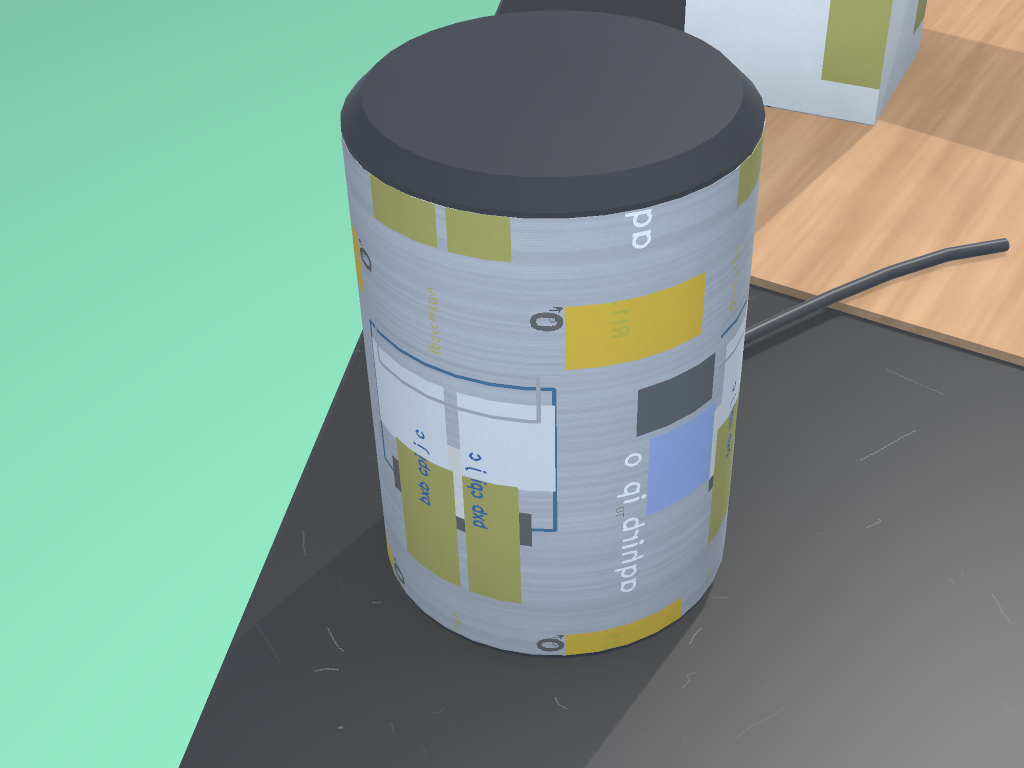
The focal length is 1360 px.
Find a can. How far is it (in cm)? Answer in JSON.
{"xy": [554, 319], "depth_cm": 22.1}
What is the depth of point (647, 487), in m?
0.249
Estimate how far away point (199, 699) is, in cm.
103.4
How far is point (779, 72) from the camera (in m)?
0.455
